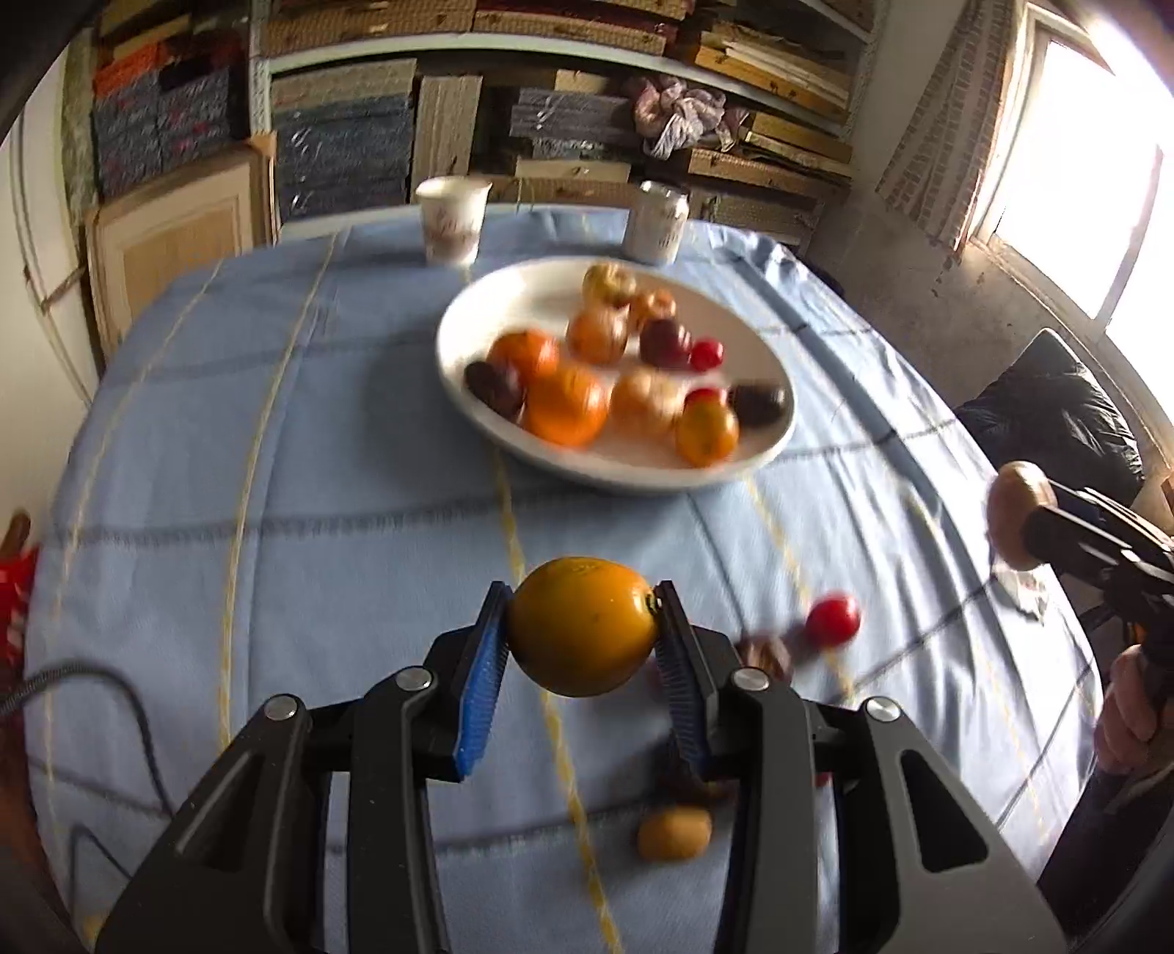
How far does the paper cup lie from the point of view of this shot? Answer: Estimated at 34.8 centimeters.
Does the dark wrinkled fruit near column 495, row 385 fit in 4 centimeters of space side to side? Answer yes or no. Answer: yes
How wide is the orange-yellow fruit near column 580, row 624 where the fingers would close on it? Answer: The orange-yellow fruit near column 580, row 624: about 3.6 centimeters.
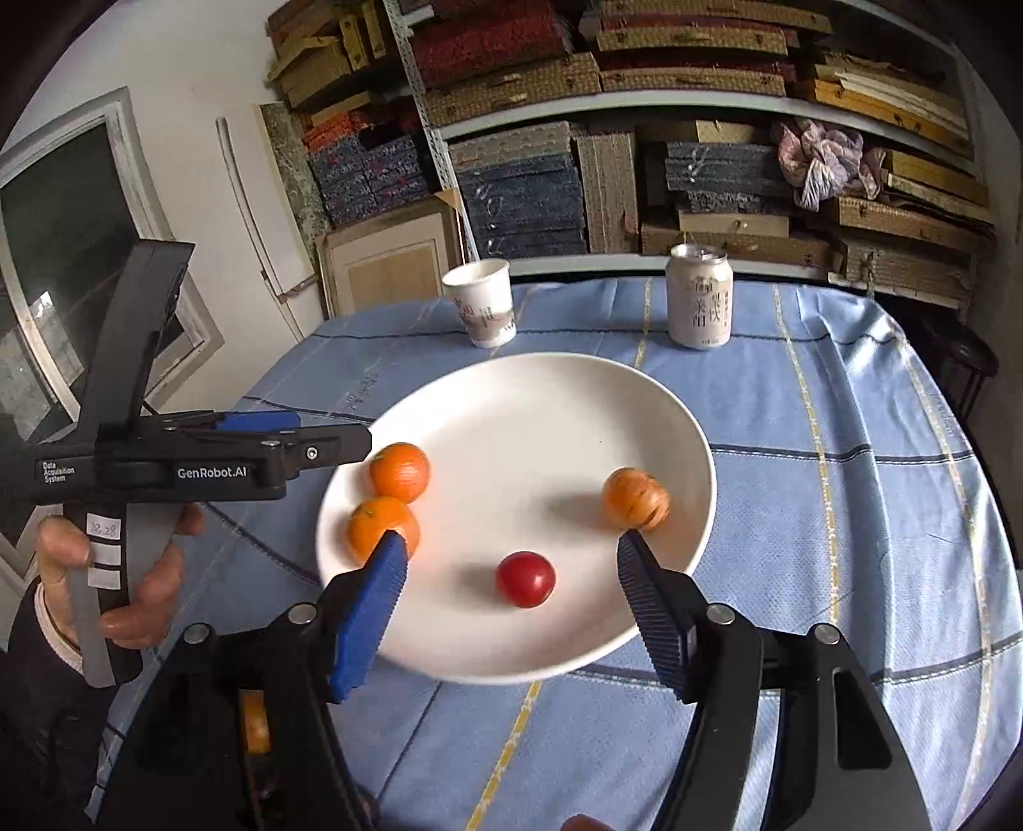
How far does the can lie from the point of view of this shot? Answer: Estimated at 29.2 centimeters.
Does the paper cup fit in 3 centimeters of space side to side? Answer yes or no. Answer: no
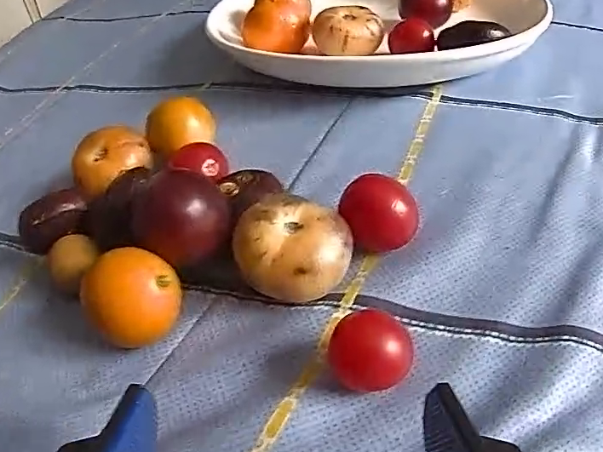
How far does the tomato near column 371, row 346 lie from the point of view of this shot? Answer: Estimated at 15.8 centimeters.
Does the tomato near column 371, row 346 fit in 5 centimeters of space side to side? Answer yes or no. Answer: yes
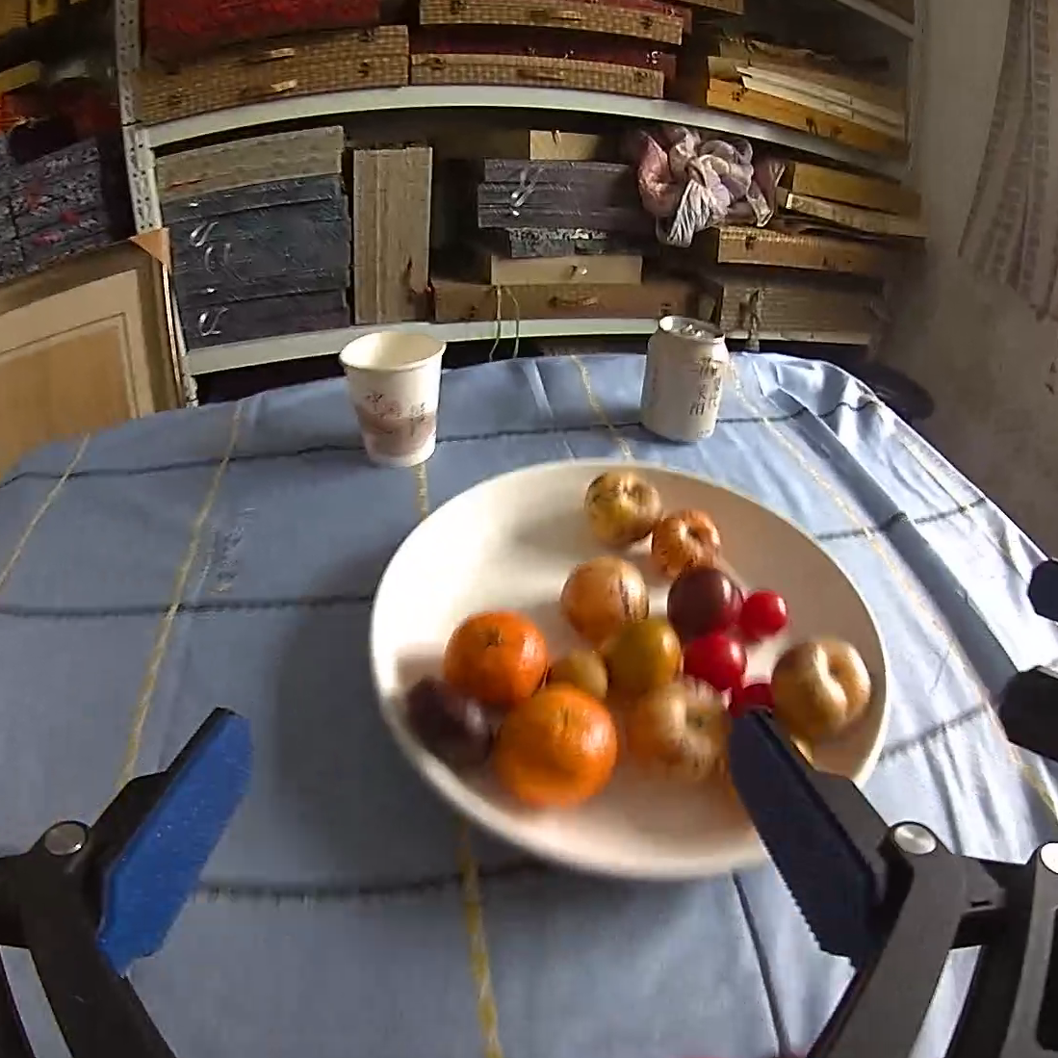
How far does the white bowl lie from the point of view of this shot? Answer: Estimated at 33.9 centimeters.
